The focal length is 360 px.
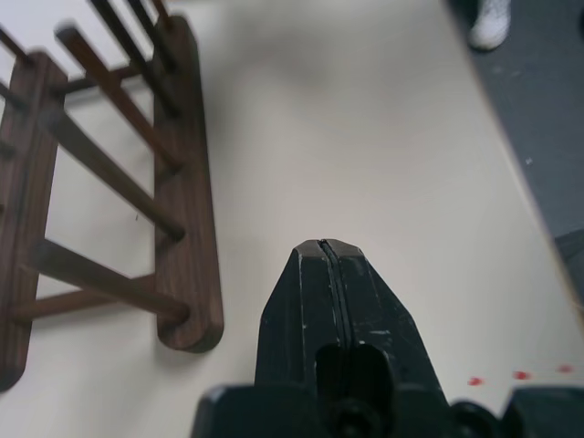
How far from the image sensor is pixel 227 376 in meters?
0.149

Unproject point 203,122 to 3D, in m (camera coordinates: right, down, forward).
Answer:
(-0.050, -0.054, 0.200)

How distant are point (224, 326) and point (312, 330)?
104 mm

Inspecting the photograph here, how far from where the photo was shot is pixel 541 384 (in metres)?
0.129

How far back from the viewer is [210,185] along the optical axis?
185 millimetres

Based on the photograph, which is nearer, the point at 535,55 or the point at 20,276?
the point at 20,276

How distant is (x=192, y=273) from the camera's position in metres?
0.157

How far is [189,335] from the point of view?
14.6 cm

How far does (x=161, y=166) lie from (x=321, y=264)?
134 millimetres

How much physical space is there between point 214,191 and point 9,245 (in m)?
0.110

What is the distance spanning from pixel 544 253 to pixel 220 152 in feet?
0.519

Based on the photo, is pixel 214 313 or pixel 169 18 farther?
pixel 169 18

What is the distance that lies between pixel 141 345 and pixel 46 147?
0.463 feet

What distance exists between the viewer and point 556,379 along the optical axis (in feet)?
0.422

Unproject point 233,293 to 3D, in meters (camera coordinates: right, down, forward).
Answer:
(-0.027, 0.033, 0.162)

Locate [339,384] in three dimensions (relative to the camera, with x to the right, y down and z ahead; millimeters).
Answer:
(8, 29, 64)

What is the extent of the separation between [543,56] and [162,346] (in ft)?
3.950

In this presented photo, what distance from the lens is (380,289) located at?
73 millimetres

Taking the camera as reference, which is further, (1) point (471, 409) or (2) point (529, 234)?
(2) point (529, 234)

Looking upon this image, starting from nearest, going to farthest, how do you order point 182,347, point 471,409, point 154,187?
point 471,409 → point 182,347 → point 154,187

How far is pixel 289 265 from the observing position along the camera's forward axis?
81 millimetres

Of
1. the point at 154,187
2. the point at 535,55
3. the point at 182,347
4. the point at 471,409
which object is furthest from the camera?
the point at 535,55

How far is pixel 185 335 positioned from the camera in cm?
14.6
